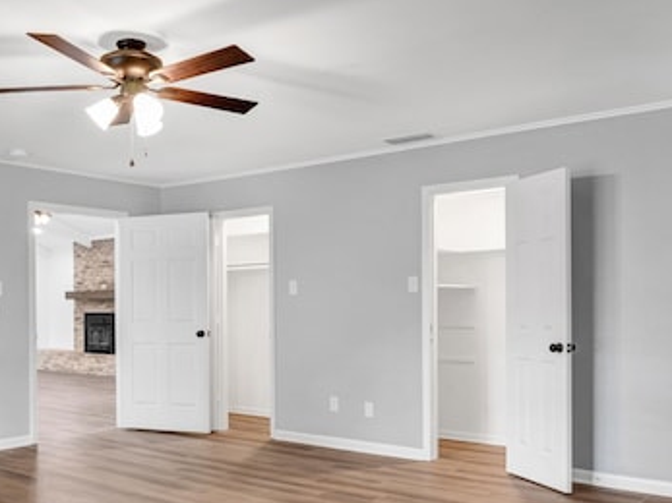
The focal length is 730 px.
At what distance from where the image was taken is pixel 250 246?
7.97 m

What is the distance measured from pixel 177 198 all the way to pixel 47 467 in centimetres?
305

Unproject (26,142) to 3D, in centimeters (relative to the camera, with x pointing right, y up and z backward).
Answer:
(-231, 81, -529)

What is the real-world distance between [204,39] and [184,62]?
1.11ft

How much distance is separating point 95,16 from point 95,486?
298cm

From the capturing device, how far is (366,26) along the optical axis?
331cm

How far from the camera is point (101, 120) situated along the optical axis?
3.43 m

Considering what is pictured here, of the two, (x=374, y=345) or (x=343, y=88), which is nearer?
(x=343, y=88)

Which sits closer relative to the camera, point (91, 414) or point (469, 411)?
point (469, 411)

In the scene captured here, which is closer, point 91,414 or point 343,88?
point 343,88

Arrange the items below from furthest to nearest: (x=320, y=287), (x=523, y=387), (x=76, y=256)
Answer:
(x=76, y=256), (x=320, y=287), (x=523, y=387)

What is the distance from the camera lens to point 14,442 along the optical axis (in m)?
5.76

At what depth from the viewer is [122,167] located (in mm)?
6350

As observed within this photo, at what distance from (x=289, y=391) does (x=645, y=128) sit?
339 cm

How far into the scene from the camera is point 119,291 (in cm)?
691

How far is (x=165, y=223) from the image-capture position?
6826mm

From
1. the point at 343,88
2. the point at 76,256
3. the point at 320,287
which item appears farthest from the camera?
the point at 76,256

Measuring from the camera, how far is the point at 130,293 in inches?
271

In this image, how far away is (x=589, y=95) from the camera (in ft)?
14.9

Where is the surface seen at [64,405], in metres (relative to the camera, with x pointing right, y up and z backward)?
(-3.29, -1.87, -8.46)

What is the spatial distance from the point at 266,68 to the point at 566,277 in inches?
89.0

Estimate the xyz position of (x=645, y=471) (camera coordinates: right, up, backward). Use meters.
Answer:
(1.92, -1.38, -4.63)

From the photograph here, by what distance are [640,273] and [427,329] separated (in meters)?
1.54
